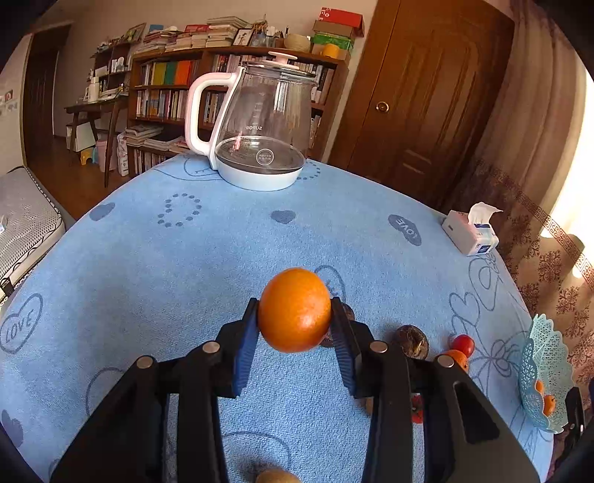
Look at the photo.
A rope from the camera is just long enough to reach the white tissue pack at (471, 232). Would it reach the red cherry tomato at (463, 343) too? yes
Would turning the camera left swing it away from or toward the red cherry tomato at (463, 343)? away from
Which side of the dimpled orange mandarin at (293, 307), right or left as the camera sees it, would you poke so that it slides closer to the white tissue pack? left
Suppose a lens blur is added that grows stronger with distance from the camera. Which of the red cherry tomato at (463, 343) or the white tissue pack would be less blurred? the red cherry tomato
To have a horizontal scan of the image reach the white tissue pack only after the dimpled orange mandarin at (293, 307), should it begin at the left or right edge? left
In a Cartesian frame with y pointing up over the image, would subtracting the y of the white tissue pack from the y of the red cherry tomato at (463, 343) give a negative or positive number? negative
